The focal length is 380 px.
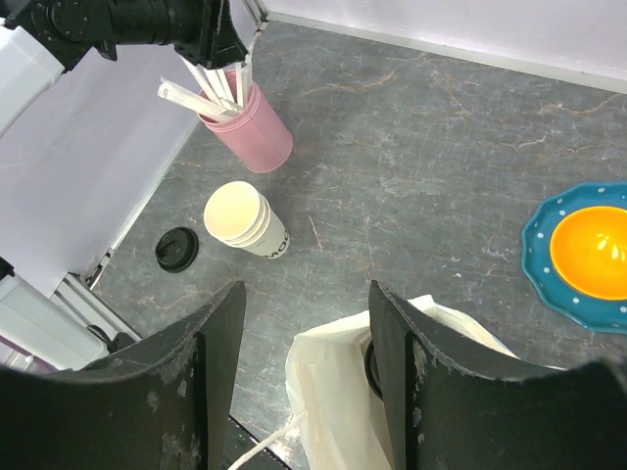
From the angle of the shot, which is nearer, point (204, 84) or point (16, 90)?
point (16, 90)

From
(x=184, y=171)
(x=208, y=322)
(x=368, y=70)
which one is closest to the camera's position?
(x=208, y=322)

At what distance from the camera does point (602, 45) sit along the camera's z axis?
54.5cm

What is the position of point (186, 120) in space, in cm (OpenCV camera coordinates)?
(-27.8, -25.5, 84.7)

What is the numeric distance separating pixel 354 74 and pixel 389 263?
381mm

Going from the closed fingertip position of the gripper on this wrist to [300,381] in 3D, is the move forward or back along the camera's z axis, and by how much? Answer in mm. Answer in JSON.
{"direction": "forward", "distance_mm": 159}

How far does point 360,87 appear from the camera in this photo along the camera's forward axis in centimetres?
71.3

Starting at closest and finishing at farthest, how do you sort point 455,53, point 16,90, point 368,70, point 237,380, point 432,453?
point 432,453, point 16,90, point 237,380, point 455,53, point 368,70

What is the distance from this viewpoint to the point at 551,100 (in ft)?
1.917

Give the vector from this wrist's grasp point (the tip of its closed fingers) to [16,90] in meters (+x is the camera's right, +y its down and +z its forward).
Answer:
(-0.265, -0.152, 0.193)

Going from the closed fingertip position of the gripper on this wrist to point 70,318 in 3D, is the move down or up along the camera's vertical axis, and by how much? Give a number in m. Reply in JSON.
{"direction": "down", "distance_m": 0.084}

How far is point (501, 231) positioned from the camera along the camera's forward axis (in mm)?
544

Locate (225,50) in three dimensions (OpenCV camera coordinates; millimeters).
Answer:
(-114, -247, 507)

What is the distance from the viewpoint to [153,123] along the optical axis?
0.813 m

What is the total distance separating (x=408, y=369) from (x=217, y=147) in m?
0.756

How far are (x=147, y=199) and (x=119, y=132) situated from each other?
14.2 cm

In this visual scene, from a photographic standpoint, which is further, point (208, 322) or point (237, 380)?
point (237, 380)

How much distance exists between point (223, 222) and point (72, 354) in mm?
258

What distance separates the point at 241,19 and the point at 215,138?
318 mm

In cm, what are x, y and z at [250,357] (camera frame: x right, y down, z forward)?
(-9.7, 19.4, 60.6)

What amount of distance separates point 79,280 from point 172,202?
263 millimetres

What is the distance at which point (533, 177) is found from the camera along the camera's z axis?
1.819ft

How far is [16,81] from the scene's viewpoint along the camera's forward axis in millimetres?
339

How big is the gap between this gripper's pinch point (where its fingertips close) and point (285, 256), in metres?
0.499

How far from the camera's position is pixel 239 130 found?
60.0 centimetres

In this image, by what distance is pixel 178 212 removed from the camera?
75.8cm

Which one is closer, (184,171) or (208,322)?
(208,322)
